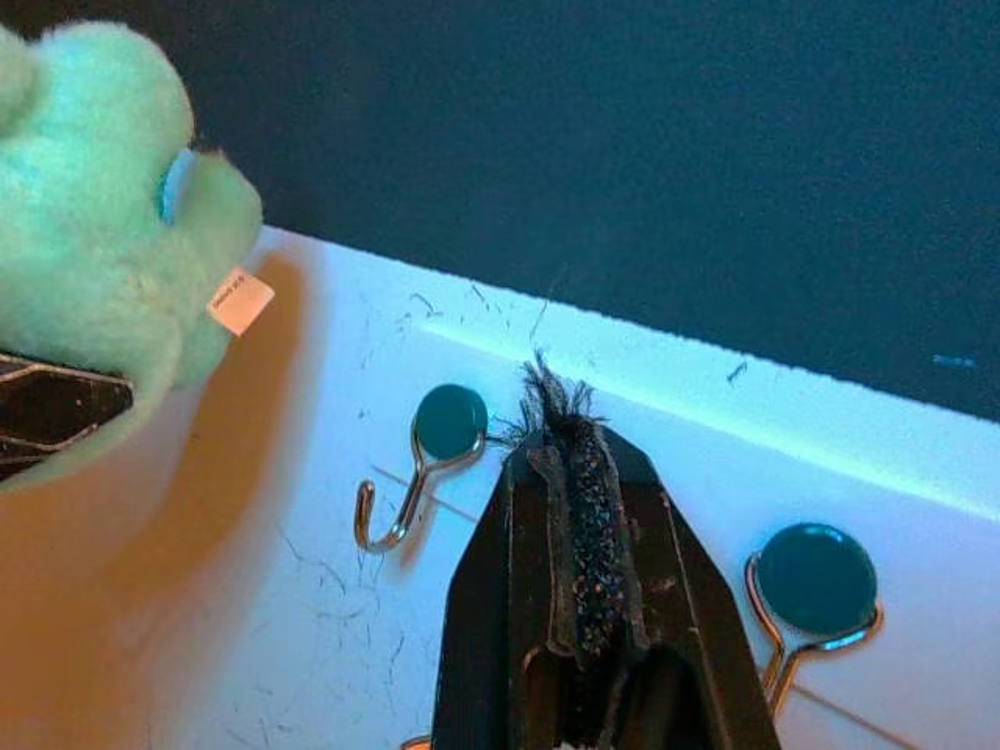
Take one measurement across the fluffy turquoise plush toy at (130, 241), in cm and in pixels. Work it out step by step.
Actual span ≈ 8.4 cm
Edge pixels: (130, 32), (130, 432)
Span in pixels = 432 − 32 = 400 px
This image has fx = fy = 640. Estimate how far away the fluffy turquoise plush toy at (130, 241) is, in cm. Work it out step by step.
Distance = focal length × actual span / span in pixels = 640 × 8.4 / 400 = 13.4 cm
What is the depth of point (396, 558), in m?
0.16
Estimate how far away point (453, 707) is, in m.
0.06
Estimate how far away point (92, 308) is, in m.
0.12
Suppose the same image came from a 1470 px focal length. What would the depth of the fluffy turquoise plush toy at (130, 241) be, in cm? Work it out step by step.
Distance = focal length × actual span / span in pixels = 1470 × 8.4 / 400 = 30.9 cm
